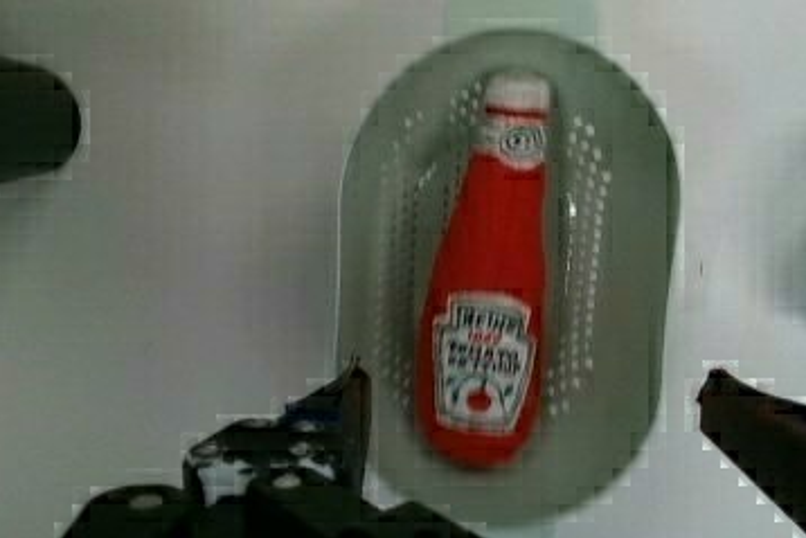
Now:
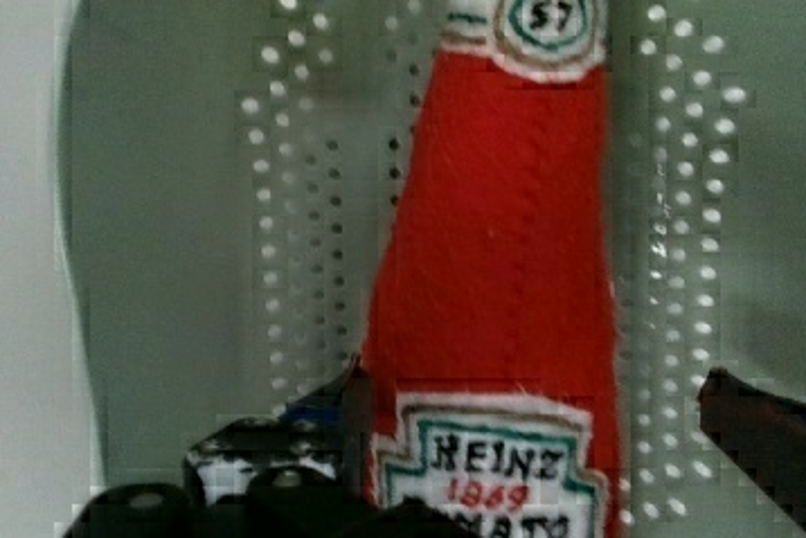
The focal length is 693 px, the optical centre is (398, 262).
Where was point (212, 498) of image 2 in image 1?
on the gripper
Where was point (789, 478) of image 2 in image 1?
on the gripper
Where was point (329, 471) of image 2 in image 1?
on the gripper
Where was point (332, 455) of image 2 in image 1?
on the gripper
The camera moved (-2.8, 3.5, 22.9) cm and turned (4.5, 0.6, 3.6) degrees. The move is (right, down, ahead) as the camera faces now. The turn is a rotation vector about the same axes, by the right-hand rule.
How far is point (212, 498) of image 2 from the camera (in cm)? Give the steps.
Same point in image 1: it moves with the camera, so can't triangulate
Estimated depth ≈ 10.5 cm
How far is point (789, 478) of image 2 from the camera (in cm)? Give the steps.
Same point in image 1: it moves with the camera, so can't triangulate
Estimated depth ≈ 13.5 cm
